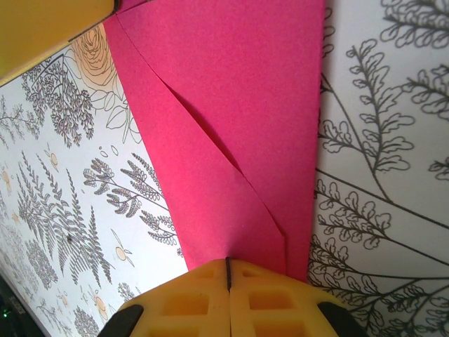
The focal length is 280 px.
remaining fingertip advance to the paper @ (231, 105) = 5 mm.
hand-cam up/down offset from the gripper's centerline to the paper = Up 56 mm.
